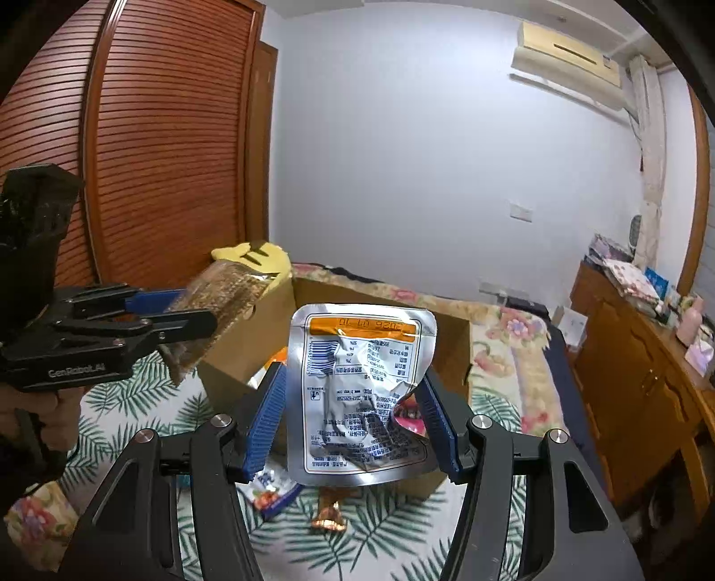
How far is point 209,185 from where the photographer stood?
92.6 centimetres

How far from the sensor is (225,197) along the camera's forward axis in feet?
3.40

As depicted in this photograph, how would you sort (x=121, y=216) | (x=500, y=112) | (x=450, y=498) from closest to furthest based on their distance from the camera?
(x=450, y=498) < (x=121, y=216) < (x=500, y=112)

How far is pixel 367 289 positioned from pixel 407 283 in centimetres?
89.6

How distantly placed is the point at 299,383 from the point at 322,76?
7.421 feet

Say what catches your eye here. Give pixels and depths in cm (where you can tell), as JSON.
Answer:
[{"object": "orange band", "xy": [363, 327]}, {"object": "small wrapped sweet", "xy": [328, 520], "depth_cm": 21.5}]

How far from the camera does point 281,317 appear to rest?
0.45m

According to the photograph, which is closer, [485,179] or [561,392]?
[561,392]

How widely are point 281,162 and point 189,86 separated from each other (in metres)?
1.43

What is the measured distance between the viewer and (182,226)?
85.6 cm

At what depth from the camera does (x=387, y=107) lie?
1.58m

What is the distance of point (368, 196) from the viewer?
1.93 meters

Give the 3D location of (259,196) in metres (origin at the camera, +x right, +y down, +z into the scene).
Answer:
(-0.732, -0.803, 2.036)

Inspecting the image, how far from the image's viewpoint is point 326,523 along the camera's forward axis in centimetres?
21.1

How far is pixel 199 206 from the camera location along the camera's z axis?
910 mm

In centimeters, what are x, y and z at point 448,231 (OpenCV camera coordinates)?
(70.6, -46.5, 185.5)

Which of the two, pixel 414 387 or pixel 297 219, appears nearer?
pixel 414 387

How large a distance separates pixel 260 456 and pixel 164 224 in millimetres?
978
